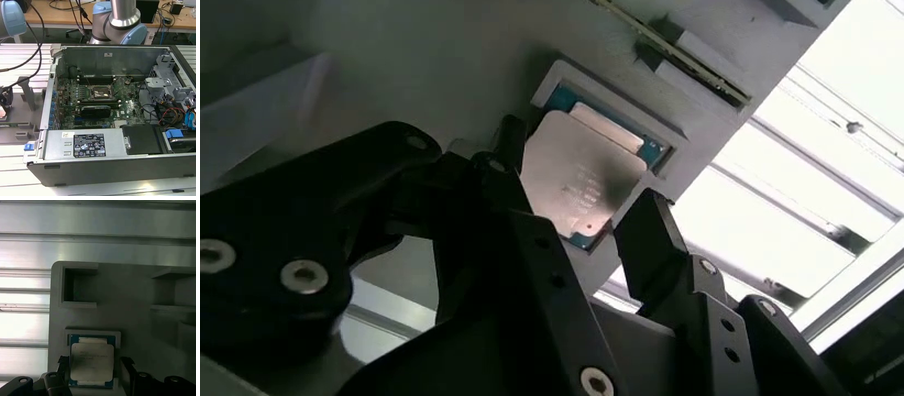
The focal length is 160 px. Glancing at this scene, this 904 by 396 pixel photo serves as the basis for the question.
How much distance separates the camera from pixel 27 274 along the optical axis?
0.174m

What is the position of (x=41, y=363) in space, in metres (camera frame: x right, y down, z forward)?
(-0.064, 0.073, 0.175)

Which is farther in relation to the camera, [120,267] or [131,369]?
[120,267]

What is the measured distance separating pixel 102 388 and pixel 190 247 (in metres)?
0.179

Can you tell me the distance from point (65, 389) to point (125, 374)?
53 mm

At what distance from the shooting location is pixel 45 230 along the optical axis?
0.570 ft

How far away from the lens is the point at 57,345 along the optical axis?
0.555 feet

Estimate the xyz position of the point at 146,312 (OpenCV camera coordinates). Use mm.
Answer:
(52, 16, 177)

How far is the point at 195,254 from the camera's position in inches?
7.36

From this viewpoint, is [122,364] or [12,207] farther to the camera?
[12,207]

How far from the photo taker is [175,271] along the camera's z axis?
0.475 ft

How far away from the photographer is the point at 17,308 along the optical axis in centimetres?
17.4

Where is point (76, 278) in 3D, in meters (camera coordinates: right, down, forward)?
(-0.023, -0.021, 0.171)

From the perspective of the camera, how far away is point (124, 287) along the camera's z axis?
0.175 metres

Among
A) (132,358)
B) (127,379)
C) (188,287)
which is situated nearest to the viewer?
(127,379)

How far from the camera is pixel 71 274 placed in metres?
0.160

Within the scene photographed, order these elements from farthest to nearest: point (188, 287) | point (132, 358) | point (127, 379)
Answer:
point (132, 358), point (188, 287), point (127, 379)

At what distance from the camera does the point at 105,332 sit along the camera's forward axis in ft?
0.536

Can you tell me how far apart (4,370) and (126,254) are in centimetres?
18.9

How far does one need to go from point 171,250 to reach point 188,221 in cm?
3.7

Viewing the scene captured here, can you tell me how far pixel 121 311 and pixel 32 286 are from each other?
0.102 metres

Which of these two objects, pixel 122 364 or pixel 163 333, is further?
pixel 163 333

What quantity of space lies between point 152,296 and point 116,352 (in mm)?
71
